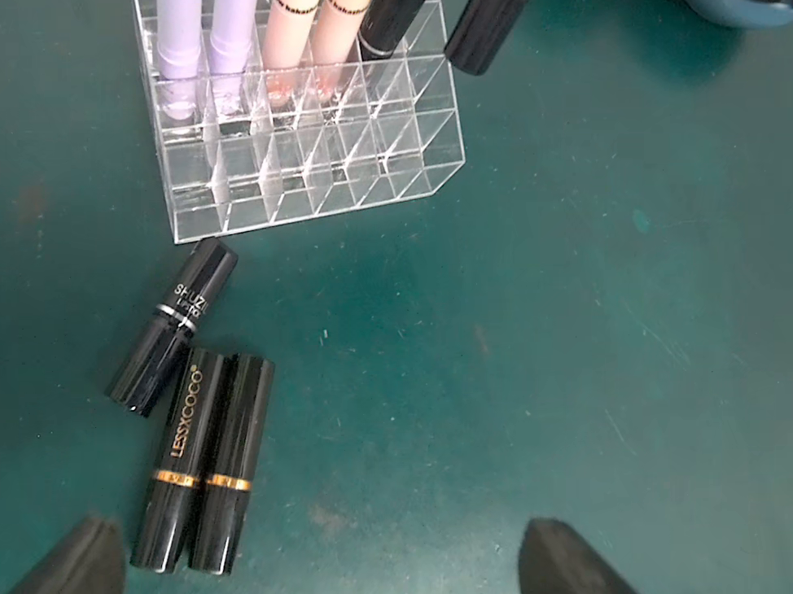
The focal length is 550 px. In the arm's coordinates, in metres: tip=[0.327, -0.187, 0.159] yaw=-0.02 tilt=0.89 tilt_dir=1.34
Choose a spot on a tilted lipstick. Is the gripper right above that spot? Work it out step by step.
Tilted lipstick: pixel (497, 5)
Going straight down, the gripper lands at: (239, 516)
Offset right in the picture ≈ 0.071 m
Offset up in the picture ≈ 0.158 m
Picture right, in the arm's axes = (cos(yaw), sin(yaw)) = (cos(-0.02), sin(-0.02)) = (1.000, -0.020)
Picture up, in the arm's axes = (-sin(yaw), cos(yaw)) = (0.020, 1.000)
Move = offset right × picture right + offset up × picture up = 0.071 × (1.000, -0.020) + 0.158 × (0.020, 1.000) = (0.074, 0.157) m
New position = tip + move = (0.327, -0.187) + (0.074, 0.157) = (0.401, -0.030) m
Length of the move = √(0.074² + 0.157²) = 0.174 m
Lined up (within 0.02 m)? 0.174 ≥ 0.02, so no
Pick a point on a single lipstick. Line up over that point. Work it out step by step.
Single lipstick: pixel (173, 332)
Going straight down, the gripper lands at: (239, 516)
Offset right in the picture ≈ -0.031 m
Offset up in the picture ≈ 0.067 m
Picture right, in the arm's axes = (cos(yaw), sin(yaw)) = (cos(-0.02), sin(-0.02)) = (1.000, -0.020)
Picture up, in the arm's axes = (-sin(yaw), cos(yaw)) = (0.020, 1.000)
Move = offset right × picture right + offset up × picture up = -0.031 × (1.000, -0.020) + 0.067 × (0.020, 1.000) = (-0.030, 0.068) m
New position = tip + move = (0.327, -0.187) + (-0.030, 0.068) = (0.297, -0.119) m
Length of the move = √((-0.030)² + 0.068²) = 0.074 m
Lined up to begin with (within 0.02 m)? 0.074 ≥ 0.02, so no
